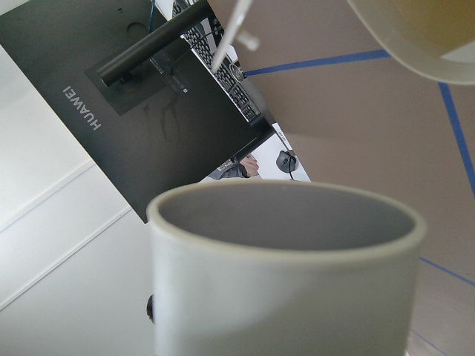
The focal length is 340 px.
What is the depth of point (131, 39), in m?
0.748
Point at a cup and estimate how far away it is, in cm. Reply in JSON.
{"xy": [272, 267], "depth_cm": 7.6}
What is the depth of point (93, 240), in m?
2.504
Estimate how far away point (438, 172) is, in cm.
43.5
